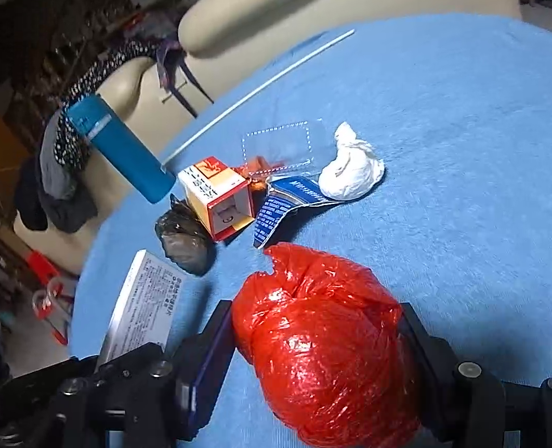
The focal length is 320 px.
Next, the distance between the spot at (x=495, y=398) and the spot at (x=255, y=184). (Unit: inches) Roughly 11.3 inches.
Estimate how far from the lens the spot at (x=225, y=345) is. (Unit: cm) The camera is 10.0 centimeters from the spot at (x=225, y=345).
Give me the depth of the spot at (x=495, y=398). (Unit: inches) 2.2 inches or so.
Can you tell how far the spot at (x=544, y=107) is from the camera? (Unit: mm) I'd estimate 202 millimeters.
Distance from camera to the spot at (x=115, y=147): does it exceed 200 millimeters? yes
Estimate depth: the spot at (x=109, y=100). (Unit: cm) 82.8 centimeters.
